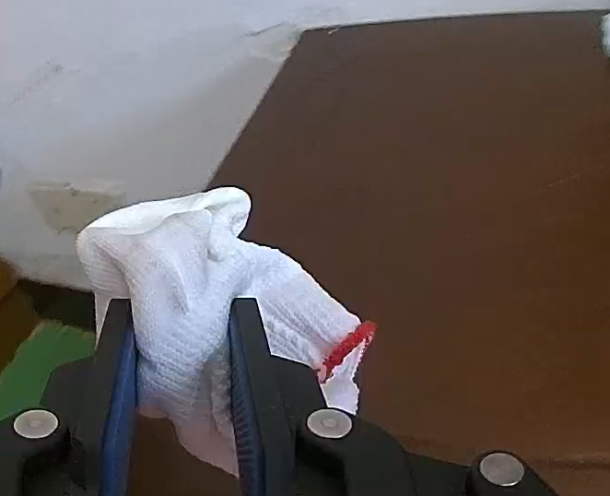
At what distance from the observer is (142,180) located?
632 mm

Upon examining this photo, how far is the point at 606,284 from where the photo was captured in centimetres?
20.4

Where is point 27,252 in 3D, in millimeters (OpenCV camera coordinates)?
(-451, 15, 855)

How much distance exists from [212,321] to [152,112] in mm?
482

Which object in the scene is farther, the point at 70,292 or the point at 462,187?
the point at 70,292

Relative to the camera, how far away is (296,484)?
7.7cm

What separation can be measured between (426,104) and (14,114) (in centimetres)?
52.6

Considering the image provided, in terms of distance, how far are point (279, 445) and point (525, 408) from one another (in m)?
0.13

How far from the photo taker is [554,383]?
0.601 feet

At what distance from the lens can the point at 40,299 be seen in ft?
3.15

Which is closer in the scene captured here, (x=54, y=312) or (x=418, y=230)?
(x=418, y=230)

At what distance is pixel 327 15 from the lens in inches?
16.68

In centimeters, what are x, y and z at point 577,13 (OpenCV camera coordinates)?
(20.3, -15.5, 35.0)

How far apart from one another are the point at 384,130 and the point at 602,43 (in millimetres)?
165

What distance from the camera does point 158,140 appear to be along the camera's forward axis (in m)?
0.58

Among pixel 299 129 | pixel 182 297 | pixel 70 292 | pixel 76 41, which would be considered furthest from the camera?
pixel 70 292

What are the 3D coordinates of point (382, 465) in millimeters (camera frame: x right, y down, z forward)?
(12, 31, 77)

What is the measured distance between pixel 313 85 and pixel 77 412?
31.1 centimetres

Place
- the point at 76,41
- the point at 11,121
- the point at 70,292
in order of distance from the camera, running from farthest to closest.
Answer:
the point at 70,292 → the point at 11,121 → the point at 76,41

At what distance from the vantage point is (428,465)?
0.265ft

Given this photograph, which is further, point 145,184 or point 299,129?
point 145,184

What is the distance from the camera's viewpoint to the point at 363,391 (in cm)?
20.1

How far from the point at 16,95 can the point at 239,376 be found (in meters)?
0.63
